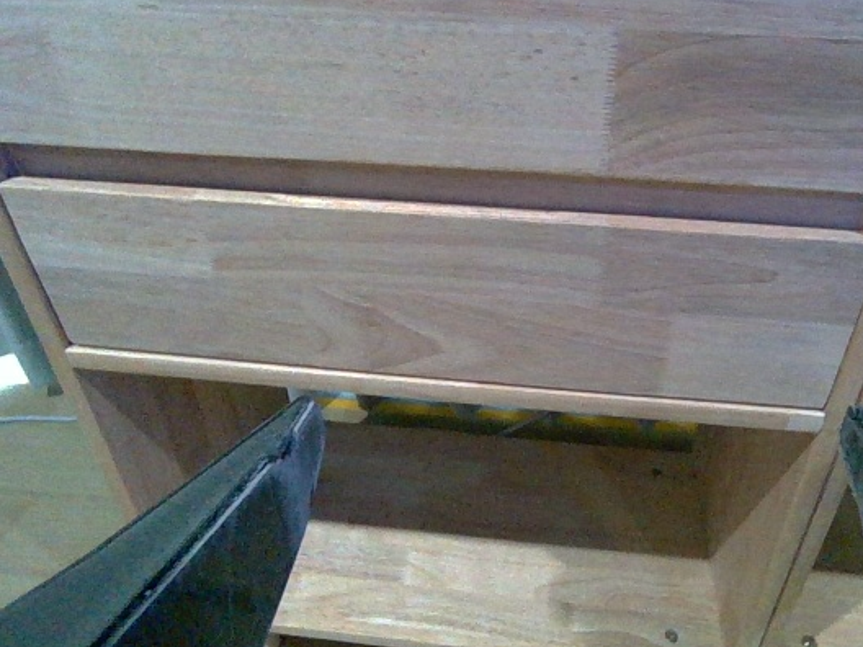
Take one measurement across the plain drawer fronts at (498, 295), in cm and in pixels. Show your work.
Physical size ~ 54.9 cm
Opposite edges: (32, 263), (854, 321)
Size in pixels = sqrt((854 - 32)**2 + (321 - 263)**2) = 824 px
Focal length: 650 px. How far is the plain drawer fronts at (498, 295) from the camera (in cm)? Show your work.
Depth = focal length * physical size / size in pixels = 650 * 54.9 / 824 = 43.3 cm
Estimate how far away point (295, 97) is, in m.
0.362
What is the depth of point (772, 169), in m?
0.358
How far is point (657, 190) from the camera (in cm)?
37.6
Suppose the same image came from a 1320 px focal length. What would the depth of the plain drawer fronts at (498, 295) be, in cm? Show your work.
Depth = focal length * physical size / size in pixels = 1320 * 54.9 / 824 = 87.9 cm
